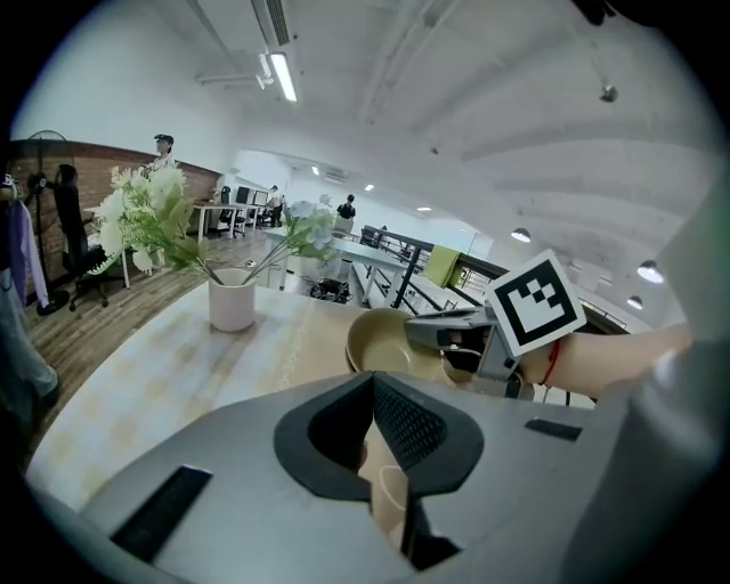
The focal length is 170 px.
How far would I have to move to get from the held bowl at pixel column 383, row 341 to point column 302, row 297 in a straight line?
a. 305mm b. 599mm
a. 305mm
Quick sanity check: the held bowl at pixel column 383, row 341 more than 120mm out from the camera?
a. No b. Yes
b. Yes
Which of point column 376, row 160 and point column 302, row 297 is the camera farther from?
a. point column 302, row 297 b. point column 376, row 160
b. point column 376, row 160
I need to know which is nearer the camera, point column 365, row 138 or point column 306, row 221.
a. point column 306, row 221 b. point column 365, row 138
a. point column 306, row 221
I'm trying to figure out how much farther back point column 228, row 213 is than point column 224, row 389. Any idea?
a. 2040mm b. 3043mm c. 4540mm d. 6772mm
b. 3043mm
